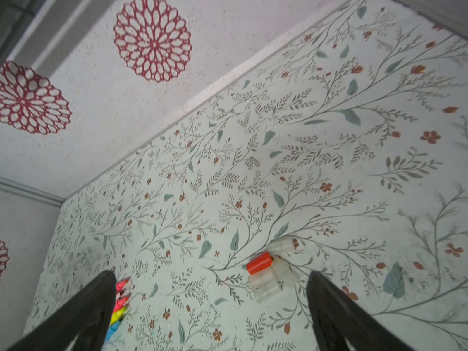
The left-right offset of the yellow pen with respect to the end effector is 18.1 centimeters to the left.
The gripper's remaining advance to be level with the yellow pen is 16.7 centimeters.
